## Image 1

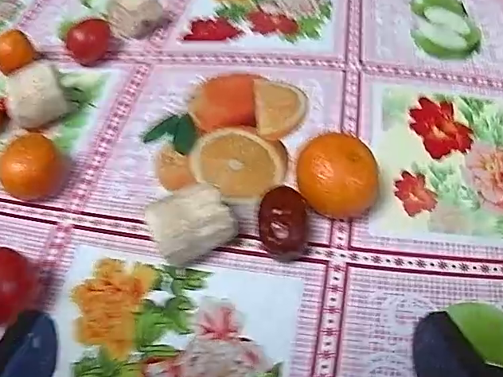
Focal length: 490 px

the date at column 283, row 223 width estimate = 21 mm
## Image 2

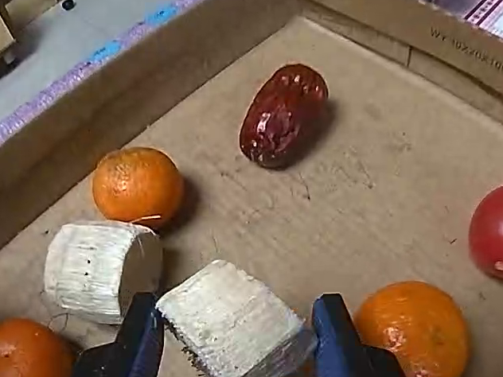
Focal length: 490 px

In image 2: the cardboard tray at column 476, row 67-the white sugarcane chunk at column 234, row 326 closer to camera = the white sugarcane chunk
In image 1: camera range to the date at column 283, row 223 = 191 mm
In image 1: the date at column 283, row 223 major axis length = 32 mm
